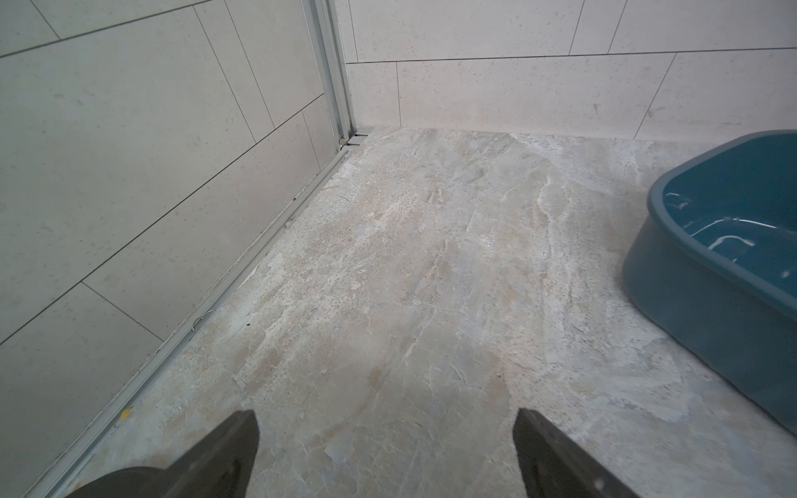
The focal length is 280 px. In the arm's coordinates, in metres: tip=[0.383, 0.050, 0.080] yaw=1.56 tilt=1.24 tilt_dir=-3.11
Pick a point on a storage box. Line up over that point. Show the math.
Storage box: at (699, 310)
Spot straight below the gripper: (405, 462)
Gap right in the image ≈ 0.166 m
Gap up in the image ≈ 0.058 m
Image right, in the arm's axes = (cos(yaw), sin(yaw)) = (cos(1.56), sin(1.56)) = (0.011, 1.000)
Image up, in the arm's axes = (-sin(yaw), cos(yaw)) = (-1.000, 0.011)
Move = gap right × image right + gap up × image up = 0.166 × (0.011, 1.000) + 0.058 × (-1.000, 0.011) = (-0.056, 0.167) m
New position = tip + move = (0.383, 0.050) + (-0.056, 0.167) = (0.327, 0.217) m
Distance to move = √((-0.056)² + 0.167²) = 0.176 m
Already lined up (within 0.02 m)? 0.176 ≥ 0.02, so no
